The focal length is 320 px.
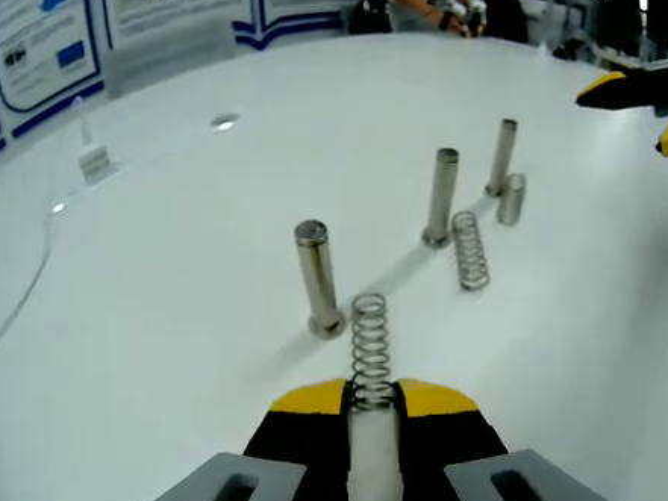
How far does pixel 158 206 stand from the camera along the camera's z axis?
0.238m

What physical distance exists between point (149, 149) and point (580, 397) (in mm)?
454

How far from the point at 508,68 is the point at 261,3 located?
1870 mm

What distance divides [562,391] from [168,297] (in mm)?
209

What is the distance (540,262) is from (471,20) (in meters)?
1.505

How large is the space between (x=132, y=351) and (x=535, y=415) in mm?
195

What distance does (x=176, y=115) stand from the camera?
0.424 metres

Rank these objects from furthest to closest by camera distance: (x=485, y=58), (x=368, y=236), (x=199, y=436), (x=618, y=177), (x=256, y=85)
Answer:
(x=485, y=58)
(x=256, y=85)
(x=618, y=177)
(x=368, y=236)
(x=199, y=436)

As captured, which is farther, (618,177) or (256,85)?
(256,85)

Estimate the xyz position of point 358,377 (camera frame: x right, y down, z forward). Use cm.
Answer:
(0.9, 5.4, 12.9)

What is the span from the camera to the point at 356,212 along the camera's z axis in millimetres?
211

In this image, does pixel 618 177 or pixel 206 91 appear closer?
pixel 618 177

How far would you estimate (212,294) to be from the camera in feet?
0.553

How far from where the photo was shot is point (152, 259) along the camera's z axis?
192mm

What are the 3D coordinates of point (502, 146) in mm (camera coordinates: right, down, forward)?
(113, -70, 188)

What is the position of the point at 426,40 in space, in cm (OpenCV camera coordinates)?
(31.9, -75.9, 94.4)

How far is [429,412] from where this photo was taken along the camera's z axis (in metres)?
0.080

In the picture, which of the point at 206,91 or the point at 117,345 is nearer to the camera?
the point at 117,345

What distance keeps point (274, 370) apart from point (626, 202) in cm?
31.1

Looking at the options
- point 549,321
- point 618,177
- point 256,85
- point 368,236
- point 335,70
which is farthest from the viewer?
point 335,70

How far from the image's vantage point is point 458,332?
14.0 centimetres

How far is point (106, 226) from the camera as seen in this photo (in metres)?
0.226

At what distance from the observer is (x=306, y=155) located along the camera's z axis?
27.8 cm
